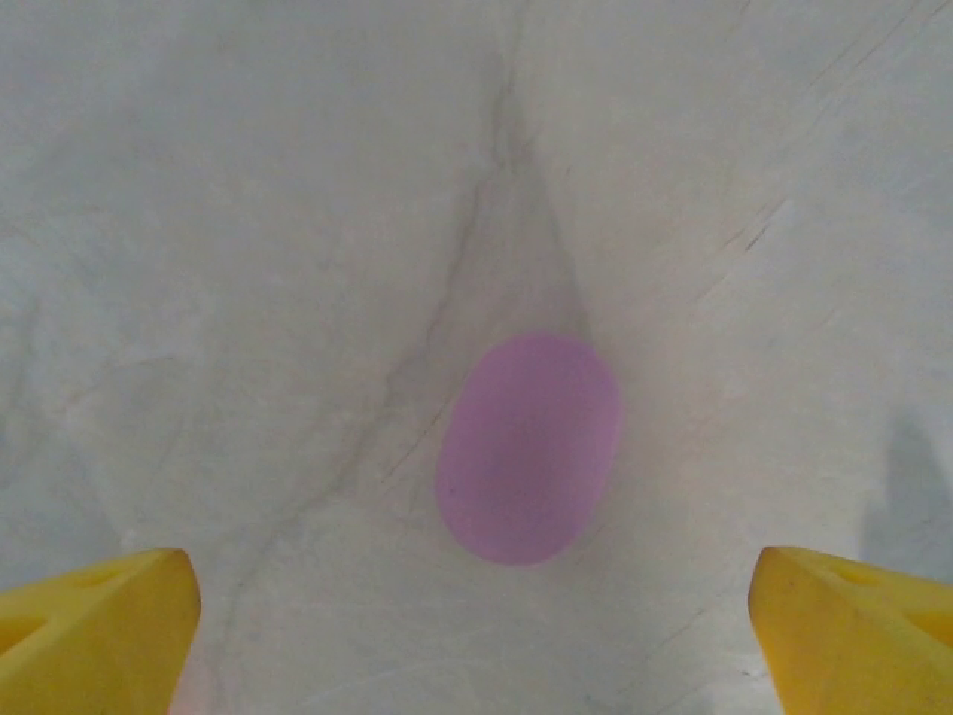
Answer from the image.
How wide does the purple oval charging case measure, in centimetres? 4.0 centimetres
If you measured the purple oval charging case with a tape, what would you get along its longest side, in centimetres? 5.9 centimetres
